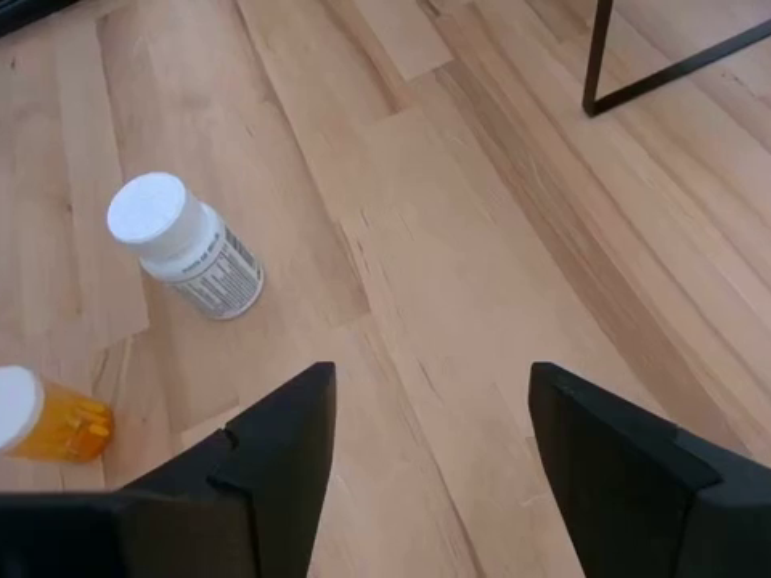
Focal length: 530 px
If the white bottle were picked up and set down at the white cap seen at <2, 403>, it would have traveled across the image to the left.
The way the white cap seen at <2, 403> must go, vertically in the frame, to land at the white bottle is up.
